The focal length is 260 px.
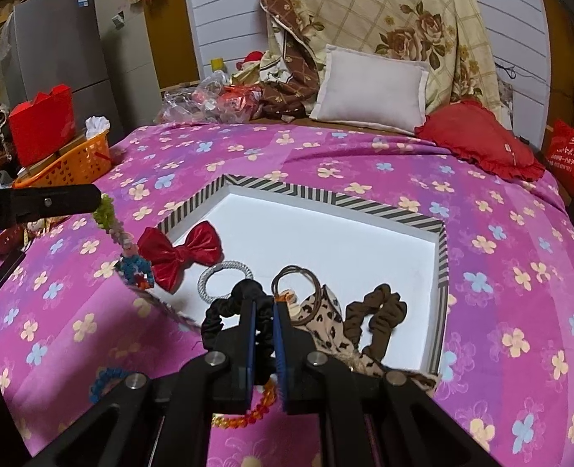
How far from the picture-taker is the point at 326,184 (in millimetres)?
416

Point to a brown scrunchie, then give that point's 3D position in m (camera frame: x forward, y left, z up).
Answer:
(379, 312), at (0.193, -0.077, -0.063)

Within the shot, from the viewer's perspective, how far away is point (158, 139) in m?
0.71

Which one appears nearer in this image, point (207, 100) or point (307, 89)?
point (307, 89)

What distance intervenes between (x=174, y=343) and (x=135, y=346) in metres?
0.04

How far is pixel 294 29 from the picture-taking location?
72.0cm

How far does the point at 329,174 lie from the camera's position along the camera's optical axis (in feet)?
1.45

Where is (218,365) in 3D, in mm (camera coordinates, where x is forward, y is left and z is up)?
(70, 21, -41)

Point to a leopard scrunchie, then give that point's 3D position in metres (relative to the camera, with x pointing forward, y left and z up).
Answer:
(320,315), at (0.199, -0.028, -0.066)

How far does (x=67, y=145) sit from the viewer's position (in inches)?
17.55

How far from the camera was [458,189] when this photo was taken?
397mm

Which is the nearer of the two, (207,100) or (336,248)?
(336,248)

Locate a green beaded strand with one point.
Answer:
[121, 240]

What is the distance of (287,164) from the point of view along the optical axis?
1.549 ft

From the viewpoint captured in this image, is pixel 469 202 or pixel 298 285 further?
pixel 469 202

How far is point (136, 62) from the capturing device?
1174mm

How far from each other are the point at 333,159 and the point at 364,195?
137 mm

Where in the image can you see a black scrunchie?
[230,312]

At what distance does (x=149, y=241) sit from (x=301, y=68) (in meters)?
0.87

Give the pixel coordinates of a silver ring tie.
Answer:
(213, 280)

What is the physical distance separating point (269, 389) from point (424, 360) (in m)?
0.13

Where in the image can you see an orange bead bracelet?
(250, 415)

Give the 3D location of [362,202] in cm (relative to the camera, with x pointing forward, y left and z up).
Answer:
(30.9, -9.4, 3.8)
